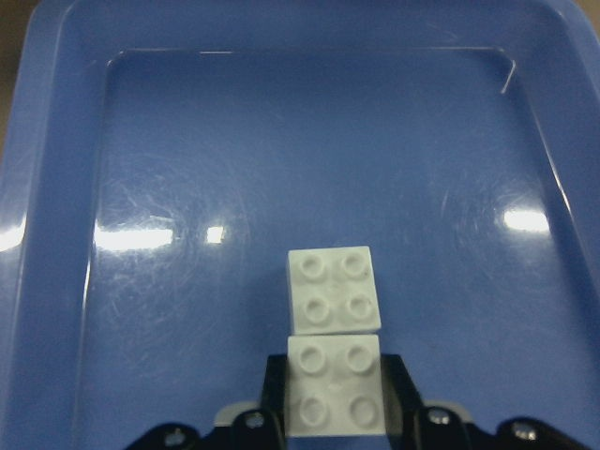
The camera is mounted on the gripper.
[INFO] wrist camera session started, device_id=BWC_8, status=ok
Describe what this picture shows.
A black gripper holds a white block with four round studs, right next to a similar white block lying in a blue tray.
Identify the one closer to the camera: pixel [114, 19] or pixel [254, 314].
Pixel [254, 314].
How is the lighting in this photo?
It is fairly dim, with a few bright reflections on the shiny surface.
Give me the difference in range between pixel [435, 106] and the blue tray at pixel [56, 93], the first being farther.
Approximately 4.4 centimeters.
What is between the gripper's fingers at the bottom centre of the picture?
A white block with four studs
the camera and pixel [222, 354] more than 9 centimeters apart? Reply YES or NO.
YES.
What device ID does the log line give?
BWC_8
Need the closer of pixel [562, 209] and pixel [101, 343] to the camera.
Pixel [101, 343].
